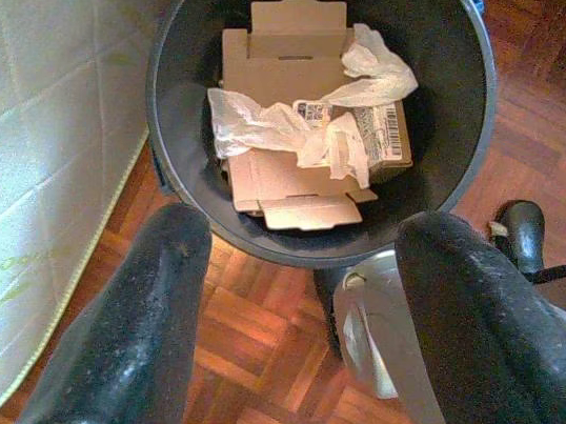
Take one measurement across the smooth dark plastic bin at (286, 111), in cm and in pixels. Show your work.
True span ≈ 29.3 cm
Edges: (148, 111), (496, 111)
Span in pixels = 496 - 148 = 348 px
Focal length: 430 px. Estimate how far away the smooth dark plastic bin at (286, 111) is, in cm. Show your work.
Depth = focal length × true span / span in pixels = 430 × 29.3 / 348 = 36.2 cm
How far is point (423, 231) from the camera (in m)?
0.093
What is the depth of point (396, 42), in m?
0.455
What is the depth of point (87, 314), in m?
0.063
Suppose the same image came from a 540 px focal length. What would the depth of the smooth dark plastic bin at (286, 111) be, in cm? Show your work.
Depth = focal length × true span / span in pixels = 540 × 29.3 / 348 = 45.5 cm
